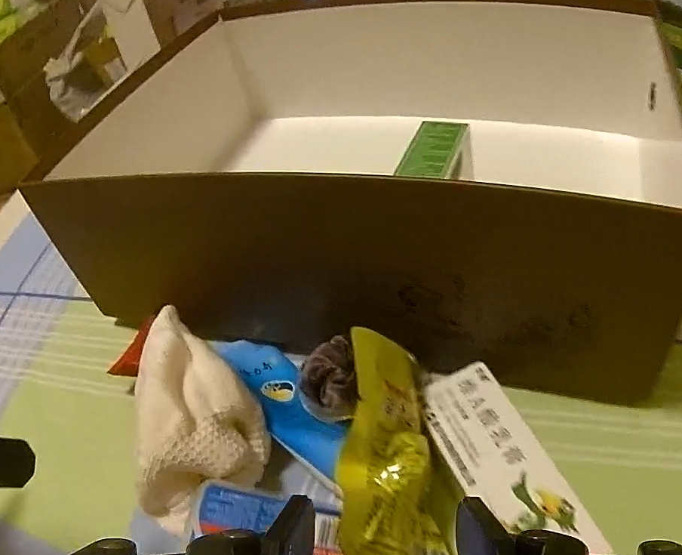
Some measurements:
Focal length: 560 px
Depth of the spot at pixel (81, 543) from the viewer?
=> 252 mm.
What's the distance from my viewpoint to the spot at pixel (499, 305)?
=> Roughly 229 mm.
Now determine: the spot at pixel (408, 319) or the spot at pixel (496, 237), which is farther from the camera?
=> The spot at pixel (408, 319).
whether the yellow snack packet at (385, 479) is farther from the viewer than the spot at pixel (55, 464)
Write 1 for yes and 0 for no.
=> 0
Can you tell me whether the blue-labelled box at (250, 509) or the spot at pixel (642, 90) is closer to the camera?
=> That would be the blue-labelled box at (250, 509).
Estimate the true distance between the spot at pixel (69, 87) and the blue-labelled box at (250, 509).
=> Roughly 1170 mm in a straight line.
